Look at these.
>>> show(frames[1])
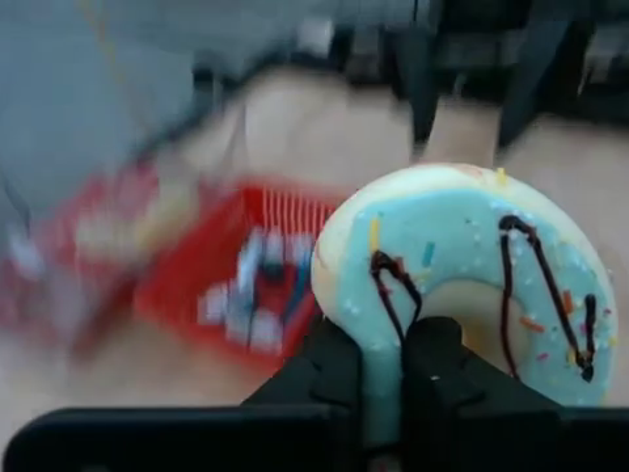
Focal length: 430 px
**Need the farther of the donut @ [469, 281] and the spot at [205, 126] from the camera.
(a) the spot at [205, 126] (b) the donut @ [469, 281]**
(a) the spot at [205, 126]

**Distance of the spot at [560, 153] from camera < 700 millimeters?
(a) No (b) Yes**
(b) Yes

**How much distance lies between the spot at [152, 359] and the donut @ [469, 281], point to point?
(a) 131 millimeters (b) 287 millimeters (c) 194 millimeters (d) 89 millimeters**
(b) 287 millimeters

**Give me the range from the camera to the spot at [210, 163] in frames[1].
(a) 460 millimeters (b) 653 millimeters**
(a) 460 millimeters

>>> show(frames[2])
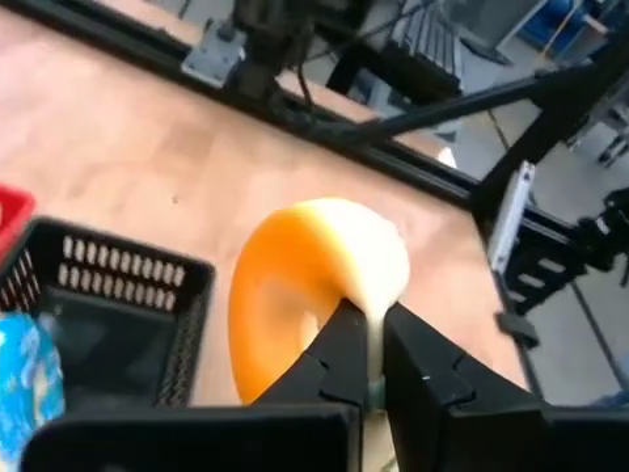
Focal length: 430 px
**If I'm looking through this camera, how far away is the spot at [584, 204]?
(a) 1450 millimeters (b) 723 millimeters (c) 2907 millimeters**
(c) 2907 millimeters

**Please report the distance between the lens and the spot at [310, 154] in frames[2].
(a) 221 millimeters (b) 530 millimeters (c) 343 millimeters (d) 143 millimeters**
(b) 530 millimeters

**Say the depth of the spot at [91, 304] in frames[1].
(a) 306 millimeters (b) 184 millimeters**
(a) 306 millimeters

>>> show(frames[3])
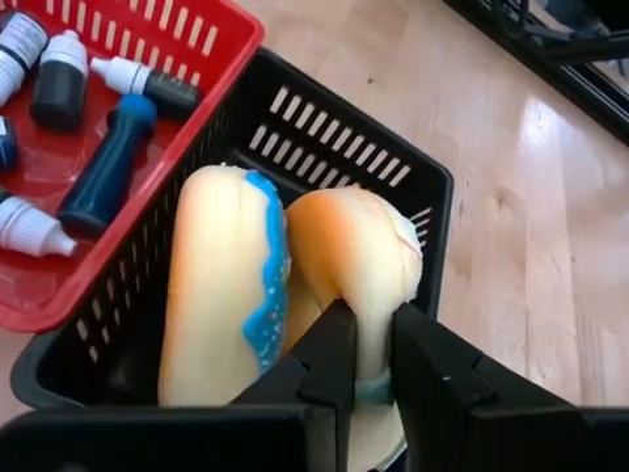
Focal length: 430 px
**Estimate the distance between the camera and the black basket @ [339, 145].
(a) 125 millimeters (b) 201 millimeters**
(b) 201 millimeters

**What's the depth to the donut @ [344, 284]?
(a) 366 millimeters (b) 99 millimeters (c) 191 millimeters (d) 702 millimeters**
(b) 99 millimeters

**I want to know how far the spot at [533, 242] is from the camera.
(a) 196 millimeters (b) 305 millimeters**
(b) 305 millimeters

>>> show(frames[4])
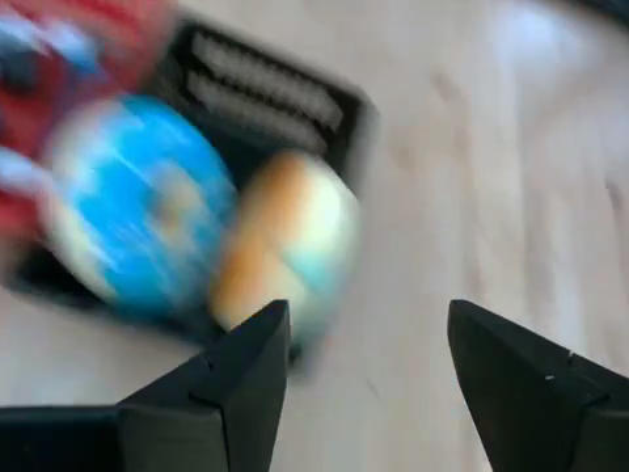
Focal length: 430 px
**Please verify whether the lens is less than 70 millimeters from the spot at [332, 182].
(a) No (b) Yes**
(a) No

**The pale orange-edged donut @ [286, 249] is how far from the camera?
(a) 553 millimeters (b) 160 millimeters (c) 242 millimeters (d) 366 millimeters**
(b) 160 millimeters

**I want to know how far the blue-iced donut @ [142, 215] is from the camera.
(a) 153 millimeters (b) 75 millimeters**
(a) 153 millimeters

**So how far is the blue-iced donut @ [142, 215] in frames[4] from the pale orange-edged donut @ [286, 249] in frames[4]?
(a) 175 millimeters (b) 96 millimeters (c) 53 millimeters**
(c) 53 millimeters

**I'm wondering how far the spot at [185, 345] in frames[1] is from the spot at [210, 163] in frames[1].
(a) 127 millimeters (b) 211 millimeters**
(b) 211 millimeters

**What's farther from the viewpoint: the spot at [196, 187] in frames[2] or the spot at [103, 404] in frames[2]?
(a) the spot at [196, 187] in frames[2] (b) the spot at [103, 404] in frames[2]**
(a) the spot at [196, 187] in frames[2]

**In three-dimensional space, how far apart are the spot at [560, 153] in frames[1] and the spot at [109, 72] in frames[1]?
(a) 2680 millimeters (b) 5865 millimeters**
(a) 2680 millimeters

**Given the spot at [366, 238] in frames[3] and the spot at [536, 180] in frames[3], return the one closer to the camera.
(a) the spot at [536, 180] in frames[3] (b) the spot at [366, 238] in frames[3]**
(b) the spot at [366, 238] in frames[3]

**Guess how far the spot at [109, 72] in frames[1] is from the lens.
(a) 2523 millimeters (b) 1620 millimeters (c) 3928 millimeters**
(a) 2523 millimeters

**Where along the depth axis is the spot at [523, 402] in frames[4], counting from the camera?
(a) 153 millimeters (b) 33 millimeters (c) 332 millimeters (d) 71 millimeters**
(d) 71 millimeters

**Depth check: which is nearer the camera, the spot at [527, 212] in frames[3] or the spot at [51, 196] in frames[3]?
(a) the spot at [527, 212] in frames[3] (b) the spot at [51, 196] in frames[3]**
(b) the spot at [51, 196] in frames[3]

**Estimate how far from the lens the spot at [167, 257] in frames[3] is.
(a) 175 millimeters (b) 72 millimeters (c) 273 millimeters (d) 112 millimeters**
(a) 175 millimeters

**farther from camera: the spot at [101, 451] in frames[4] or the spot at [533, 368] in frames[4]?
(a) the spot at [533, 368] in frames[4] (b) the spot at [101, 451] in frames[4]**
(a) the spot at [533, 368] in frames[4]

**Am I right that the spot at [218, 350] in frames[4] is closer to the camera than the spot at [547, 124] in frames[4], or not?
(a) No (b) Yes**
(b) Yes

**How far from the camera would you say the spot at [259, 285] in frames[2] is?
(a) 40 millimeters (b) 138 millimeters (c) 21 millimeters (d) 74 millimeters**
(b) 138 millimeters

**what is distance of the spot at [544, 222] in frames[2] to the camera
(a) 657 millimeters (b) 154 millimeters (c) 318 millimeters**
(a) 657 millimeters

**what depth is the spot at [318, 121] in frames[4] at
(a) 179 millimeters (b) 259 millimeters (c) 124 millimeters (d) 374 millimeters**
(b) 259 millimeters

